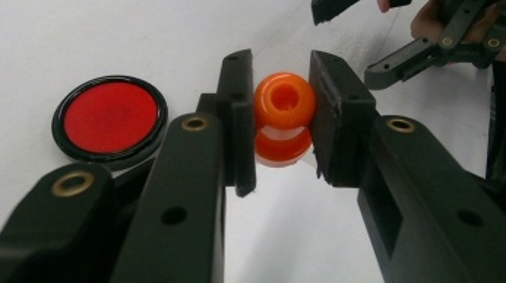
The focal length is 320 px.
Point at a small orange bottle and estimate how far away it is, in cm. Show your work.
Position in the image: (282, 92)
Endpoints: (285, 73), (285, 165)
Size in the image = 165 - 73 = 92 px
True size ≈ 3.1 cm
Distance = focal length · true size / size in the image = 320 · 3.1 / 92 = 10.8 cm
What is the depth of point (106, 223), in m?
0.06
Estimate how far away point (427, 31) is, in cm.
24.9
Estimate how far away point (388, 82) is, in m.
0.19
